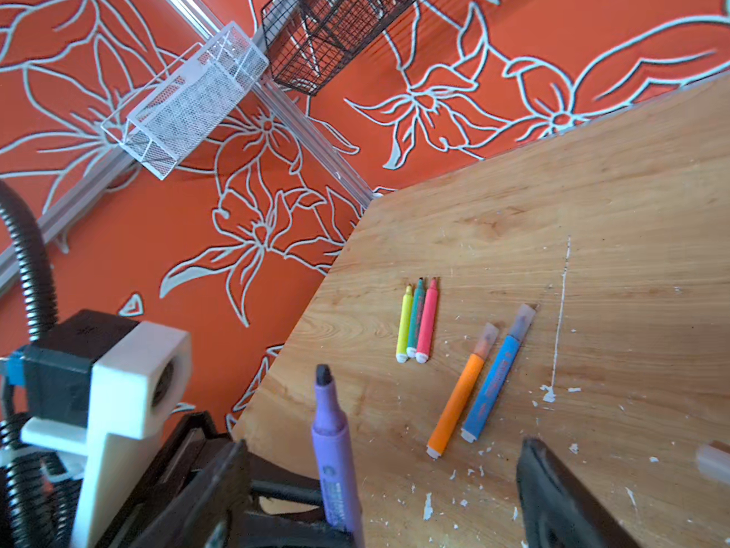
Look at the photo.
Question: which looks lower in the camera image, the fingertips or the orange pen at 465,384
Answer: The fingertips.

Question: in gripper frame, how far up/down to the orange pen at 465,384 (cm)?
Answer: 19 cm down.

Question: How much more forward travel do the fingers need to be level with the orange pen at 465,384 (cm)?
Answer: 21 cm.

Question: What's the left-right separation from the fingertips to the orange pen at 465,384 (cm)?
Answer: 8 cm to the right.

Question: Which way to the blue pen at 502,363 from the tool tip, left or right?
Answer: Right.

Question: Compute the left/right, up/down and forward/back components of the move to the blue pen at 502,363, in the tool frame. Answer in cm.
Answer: 12 cm to the right; 17 cm down; 21 cm forward.

